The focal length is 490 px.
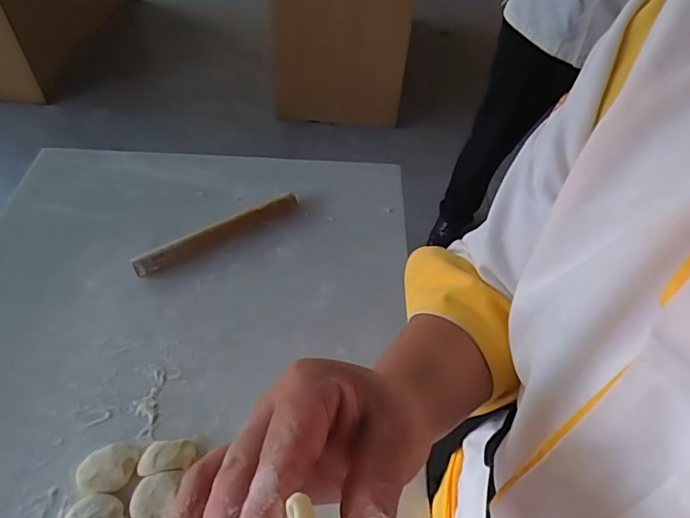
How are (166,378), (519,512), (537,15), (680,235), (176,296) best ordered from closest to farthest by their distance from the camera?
(680,235)
(519,512)
(166,378)
(176,296)
(537,15)

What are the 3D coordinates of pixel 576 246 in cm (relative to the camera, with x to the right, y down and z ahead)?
(12.1, -0.6, 25.4)

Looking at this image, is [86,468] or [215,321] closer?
[86,468]

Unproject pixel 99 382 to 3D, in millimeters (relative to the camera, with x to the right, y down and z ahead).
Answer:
(-283, 143, 560)

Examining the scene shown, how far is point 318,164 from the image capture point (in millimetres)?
820

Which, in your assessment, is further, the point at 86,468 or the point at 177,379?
the point at 177,379

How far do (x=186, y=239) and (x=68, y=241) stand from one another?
17.8 centimetres

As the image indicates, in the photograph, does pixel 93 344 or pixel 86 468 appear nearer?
pixel 86 468

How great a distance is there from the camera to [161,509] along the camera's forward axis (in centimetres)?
46.4

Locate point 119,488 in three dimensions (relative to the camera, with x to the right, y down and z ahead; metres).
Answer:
(-0.224, 0.228, 0.484)

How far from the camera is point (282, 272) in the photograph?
68.2 cm

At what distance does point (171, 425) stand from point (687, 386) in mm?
494

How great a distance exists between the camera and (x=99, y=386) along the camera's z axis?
0.557m

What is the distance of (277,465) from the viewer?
0.167 metres

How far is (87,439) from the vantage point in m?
0.521

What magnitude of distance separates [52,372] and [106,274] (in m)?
0.143

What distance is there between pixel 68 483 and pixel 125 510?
71mm

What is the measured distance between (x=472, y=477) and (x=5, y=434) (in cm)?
47.8

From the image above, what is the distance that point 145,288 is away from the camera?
2.122 ft

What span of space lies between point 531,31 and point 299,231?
0.798 metres

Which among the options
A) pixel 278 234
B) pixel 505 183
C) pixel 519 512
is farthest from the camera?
pixel 278 234

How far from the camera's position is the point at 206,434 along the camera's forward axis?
20.91 inches

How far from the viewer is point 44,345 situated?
0.584 m
